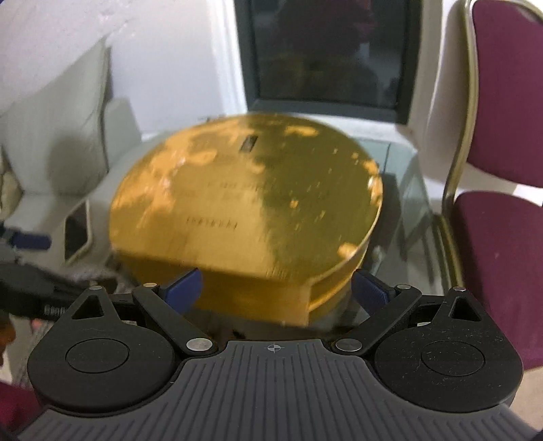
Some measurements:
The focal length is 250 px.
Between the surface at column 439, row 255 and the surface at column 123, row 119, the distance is ninety-three centimetres.
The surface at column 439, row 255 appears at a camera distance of thirty-seven centimetres.
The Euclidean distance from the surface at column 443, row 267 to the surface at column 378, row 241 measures thirteen centimetres.
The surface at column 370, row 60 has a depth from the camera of fifty-four centimetres.
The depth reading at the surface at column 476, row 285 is twenty-eight centimetres.
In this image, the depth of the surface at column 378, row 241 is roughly forty-two centimetres.
